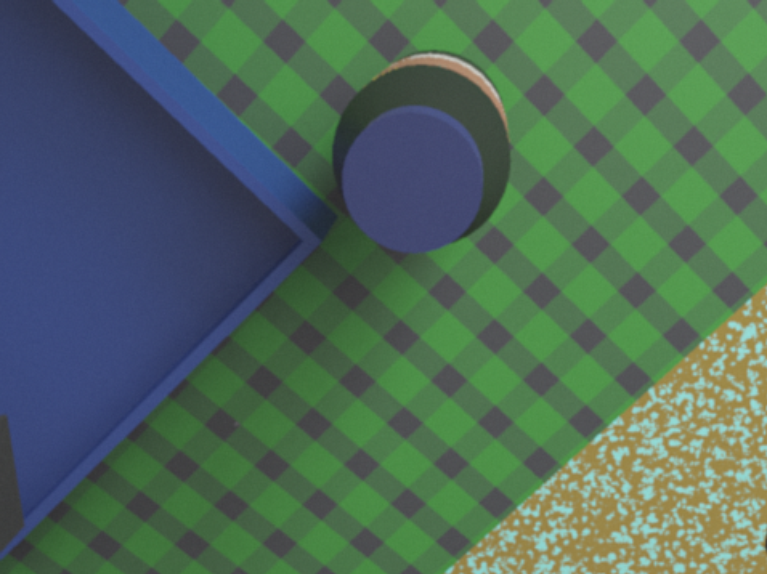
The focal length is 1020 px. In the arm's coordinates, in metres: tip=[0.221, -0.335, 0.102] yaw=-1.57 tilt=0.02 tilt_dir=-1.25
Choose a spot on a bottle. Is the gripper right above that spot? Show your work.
Bottle: at (422, 153)
Spot straight below the gripper: (447, 204)
Error right in the picture: about -0.002 m
Error up in the picture: about 0.032 m
Picture right, in the arm's axes = (cos(yaw), sin(yaw)) = (cos(-1.57), sin(-1.57)) = (0.001, -1.000)
Picture up, in the arm's axes = (-sin(yaw), cos(yaw)) = (1.000, 0.001)
Move = error right * picture right + error up * picture up = -0.002 * (0.001, -1.000) + 0.032 * (1.000, 0.001) = (0.032, 0.002) m
Target = tip + move = (0.221, -0.335) + (0.032, 0.002) = (0.253, -0.333) m
Length of the move = sqrt(0.032^2 + 0.002^2) = 0.032 m
Lined up (within 0.02 m)? 0.032 >= 0.02, so no
